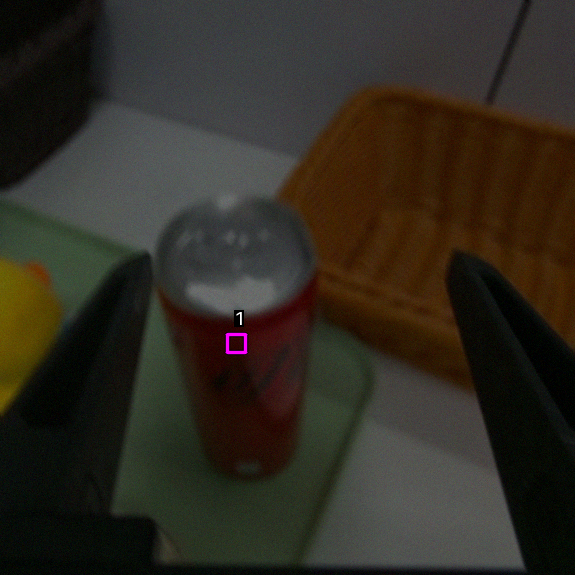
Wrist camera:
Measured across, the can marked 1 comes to 49 millimeters.
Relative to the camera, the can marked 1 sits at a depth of 168 millimeters.
